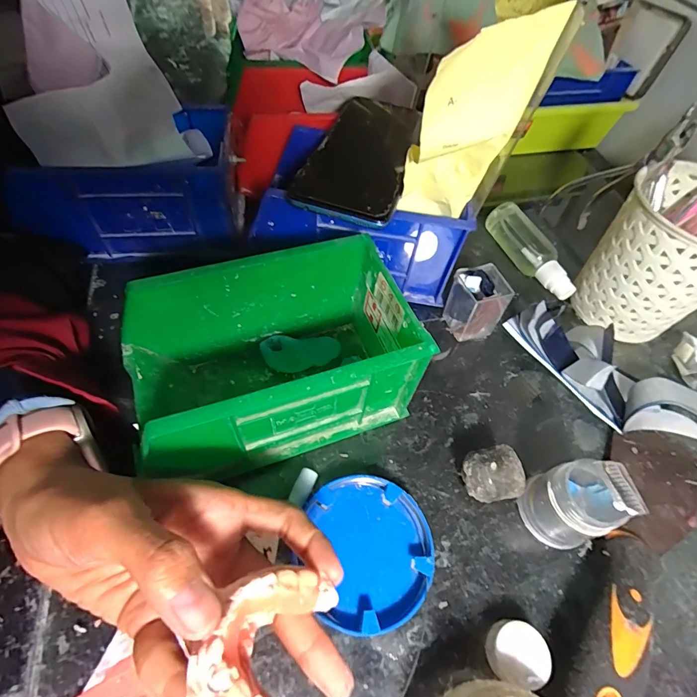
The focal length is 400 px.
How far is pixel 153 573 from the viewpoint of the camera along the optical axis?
12.9 cm

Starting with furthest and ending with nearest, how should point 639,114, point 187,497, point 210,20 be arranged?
point 210,20, point 639,114, point 187,497

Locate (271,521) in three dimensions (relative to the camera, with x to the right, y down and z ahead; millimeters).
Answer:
(-37, 82, 189)

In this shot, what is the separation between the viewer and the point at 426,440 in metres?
0.279

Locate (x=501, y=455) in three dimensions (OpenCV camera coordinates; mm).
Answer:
(95, 66, 245)

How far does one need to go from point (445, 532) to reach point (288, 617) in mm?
119

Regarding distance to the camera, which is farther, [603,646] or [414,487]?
[414,487]

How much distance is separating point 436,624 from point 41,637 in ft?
0.688

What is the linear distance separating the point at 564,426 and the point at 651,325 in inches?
4.52

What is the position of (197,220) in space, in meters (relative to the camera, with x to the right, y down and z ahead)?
(-0.127, -0.107, 0.332)

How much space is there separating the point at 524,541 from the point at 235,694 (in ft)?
0.625

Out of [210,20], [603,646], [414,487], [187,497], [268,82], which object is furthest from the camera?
[210,20]

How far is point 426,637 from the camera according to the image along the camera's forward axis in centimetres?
21.6

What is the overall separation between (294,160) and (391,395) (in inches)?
9.28

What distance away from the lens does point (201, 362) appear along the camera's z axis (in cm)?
29.4

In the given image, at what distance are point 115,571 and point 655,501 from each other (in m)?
0.318

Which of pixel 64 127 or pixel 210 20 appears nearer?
pixel 64 127

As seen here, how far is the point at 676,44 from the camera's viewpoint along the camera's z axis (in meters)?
0.422

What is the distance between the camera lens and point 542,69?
0.700ft

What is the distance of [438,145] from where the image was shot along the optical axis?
0.767 ft

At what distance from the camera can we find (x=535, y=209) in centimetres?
61.5

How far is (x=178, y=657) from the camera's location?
0.482 feet

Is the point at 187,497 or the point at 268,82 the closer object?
the point at 187,497
